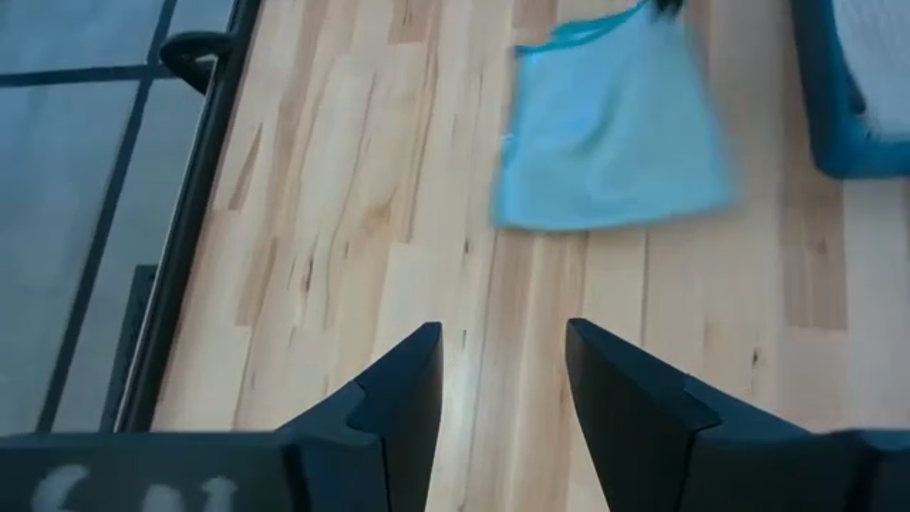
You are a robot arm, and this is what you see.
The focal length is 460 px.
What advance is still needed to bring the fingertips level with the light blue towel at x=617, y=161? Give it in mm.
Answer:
282
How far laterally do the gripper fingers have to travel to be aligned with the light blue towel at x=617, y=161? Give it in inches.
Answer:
4.6 to the right
